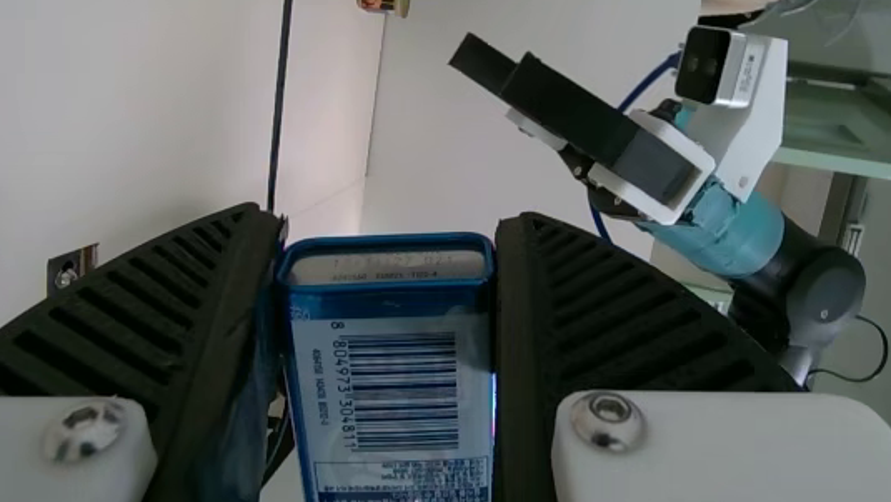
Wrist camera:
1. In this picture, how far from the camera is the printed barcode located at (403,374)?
11.2 cm
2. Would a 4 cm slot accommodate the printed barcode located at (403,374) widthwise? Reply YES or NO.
YES
